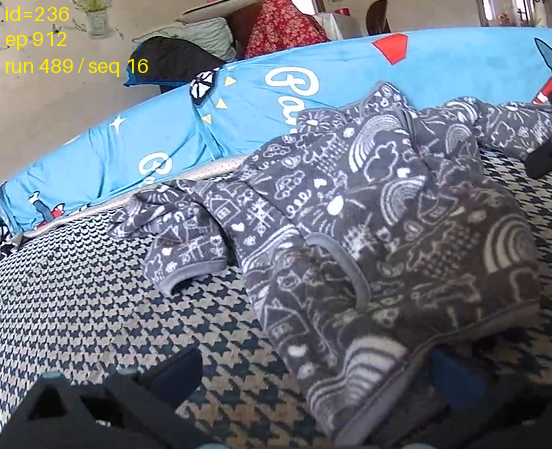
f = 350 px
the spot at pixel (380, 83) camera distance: 471 millimeters
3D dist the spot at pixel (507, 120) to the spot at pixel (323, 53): 312 millimeters
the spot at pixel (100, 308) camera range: 345 millimeters
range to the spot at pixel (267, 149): 470 millimeters
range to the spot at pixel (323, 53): 526 millimeters
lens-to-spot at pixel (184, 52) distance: 1453 millimeters
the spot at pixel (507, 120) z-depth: 338 millimeters
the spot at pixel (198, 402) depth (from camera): 193 millimeters
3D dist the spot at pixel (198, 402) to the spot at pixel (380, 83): 468 millimeters
